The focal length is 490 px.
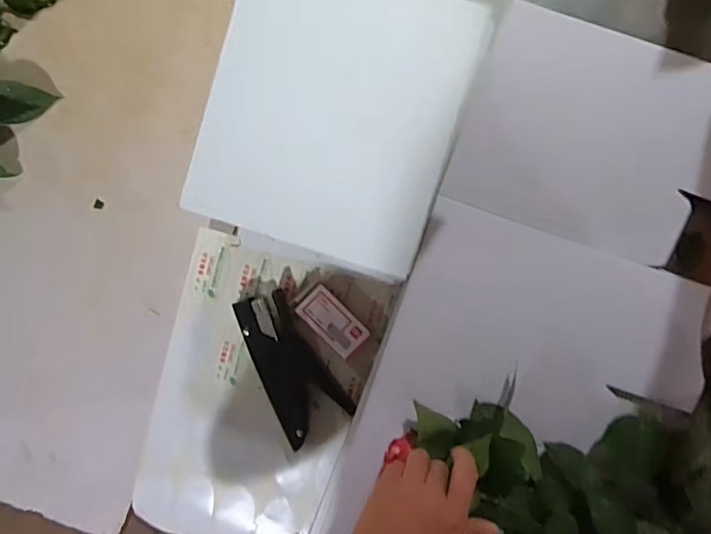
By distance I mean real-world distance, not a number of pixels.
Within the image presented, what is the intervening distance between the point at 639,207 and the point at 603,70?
4.91 inches

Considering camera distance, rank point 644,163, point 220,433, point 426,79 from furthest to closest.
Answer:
point 220,433 → point 644,163 → point 426,79

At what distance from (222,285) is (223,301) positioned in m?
0.016

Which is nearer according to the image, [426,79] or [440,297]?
[426,79]

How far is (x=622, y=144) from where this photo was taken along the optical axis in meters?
0.431

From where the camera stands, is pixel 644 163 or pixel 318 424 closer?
pixel 644 163

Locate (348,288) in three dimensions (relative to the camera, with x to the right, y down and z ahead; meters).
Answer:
(-0.007, 0.021, 0.482)

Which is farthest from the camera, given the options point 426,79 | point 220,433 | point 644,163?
point 220,433

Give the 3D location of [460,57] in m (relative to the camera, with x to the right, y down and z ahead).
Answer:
(0.066, -0.131, 0.305)

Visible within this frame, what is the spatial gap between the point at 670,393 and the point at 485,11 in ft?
1.192

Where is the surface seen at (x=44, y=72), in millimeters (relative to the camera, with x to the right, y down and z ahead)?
(-324, -202, 508)

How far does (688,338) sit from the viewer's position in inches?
17.31

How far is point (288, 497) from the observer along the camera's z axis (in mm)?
502

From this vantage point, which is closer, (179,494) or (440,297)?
(440,297)

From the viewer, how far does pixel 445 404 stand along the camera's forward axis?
0.451 meters

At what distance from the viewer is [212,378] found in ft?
1.616

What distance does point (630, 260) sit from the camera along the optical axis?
0.445 m

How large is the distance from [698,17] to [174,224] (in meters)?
0.552

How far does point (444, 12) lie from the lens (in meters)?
0.303

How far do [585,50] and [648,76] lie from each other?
62 mm

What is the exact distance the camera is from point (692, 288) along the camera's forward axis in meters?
0.442

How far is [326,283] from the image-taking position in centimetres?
48.3

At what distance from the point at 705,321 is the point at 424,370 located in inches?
10.15
